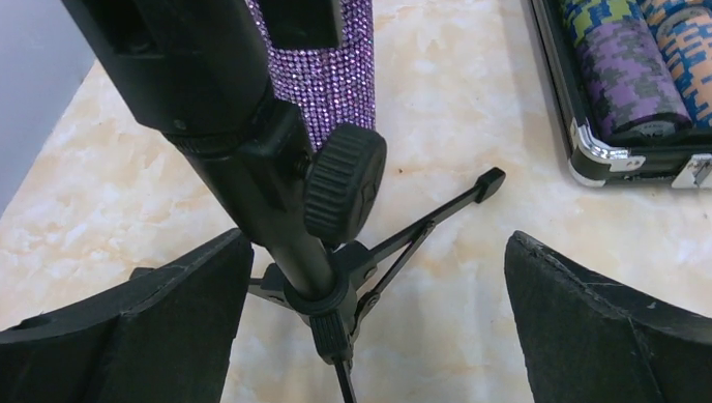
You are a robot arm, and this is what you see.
* **pixel (695, 301) depth (centimetres):** 19.8
* **direct distance pixel (267, 309)–pixel (329, 202) (centimetres):** 16.5
* **depth offset pixel (267, 309) relative to pixel (220, 9) (centimetres):** 17.0
* **pixel (194, 107) vs pixel (120, 178) nearer:** pixel (194, 107)
* **pixel (267, 165) depth from viewpoint (centimetres):** 7.5
* **viewer distance to pixel (329, 202) (centimetres):** 7.4
